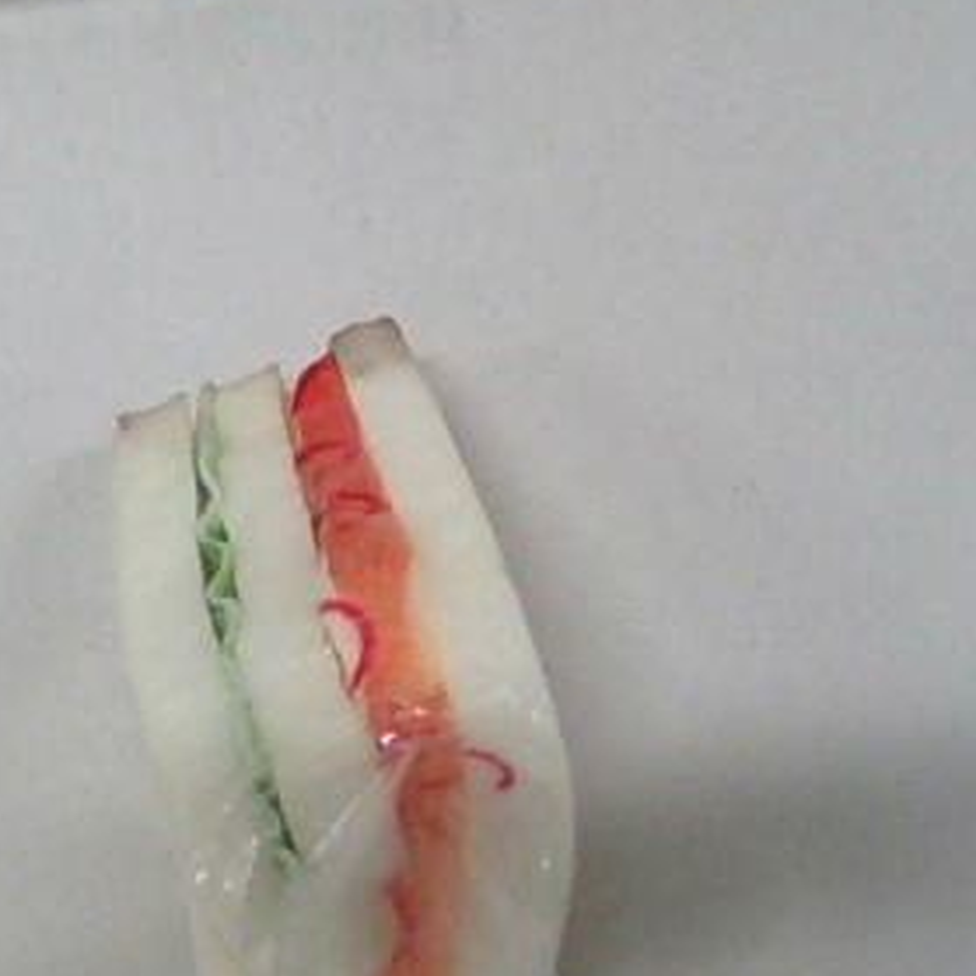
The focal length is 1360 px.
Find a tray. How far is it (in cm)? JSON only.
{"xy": [967, 313], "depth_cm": 23.6}
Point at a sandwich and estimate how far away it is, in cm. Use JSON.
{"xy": [344, 736], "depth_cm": 15.2}
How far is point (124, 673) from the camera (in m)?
0.23
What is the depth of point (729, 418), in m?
0.23
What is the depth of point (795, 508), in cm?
23.5
